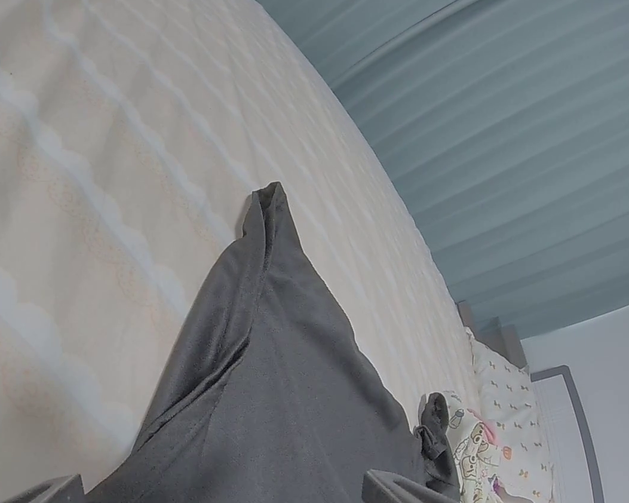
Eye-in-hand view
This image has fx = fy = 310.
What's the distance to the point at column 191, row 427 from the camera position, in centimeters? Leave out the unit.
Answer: 12.7
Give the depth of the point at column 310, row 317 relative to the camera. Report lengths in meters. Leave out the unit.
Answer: 0.257
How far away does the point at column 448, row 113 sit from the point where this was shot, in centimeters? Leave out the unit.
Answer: 134.5
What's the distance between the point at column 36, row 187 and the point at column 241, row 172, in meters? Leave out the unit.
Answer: 0.188
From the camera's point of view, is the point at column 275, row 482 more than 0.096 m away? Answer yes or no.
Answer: Yes
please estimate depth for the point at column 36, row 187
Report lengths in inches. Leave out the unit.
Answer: 4.5
